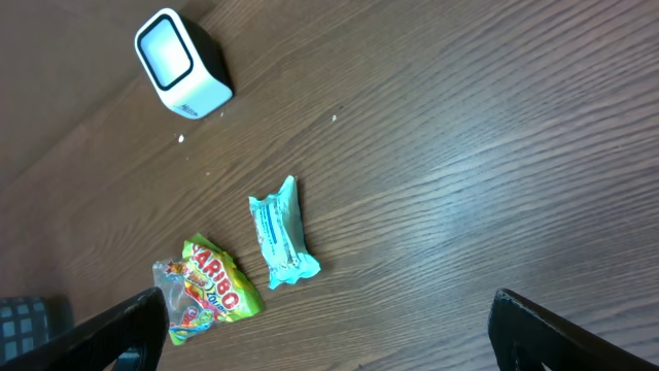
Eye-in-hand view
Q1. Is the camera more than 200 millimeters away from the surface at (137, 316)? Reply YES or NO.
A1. NO

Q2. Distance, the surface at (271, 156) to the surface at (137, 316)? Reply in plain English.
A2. It comes to 374 millimeters.

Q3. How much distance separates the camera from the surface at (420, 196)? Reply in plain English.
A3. 353 millimeters, roughly.

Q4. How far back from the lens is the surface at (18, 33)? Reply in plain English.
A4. Roughly 478 millimeters.

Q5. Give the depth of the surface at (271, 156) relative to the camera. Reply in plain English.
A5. 448 millimeters or so.

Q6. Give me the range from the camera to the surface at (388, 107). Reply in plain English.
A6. Roughly 377 millimeters from the viewpoint.

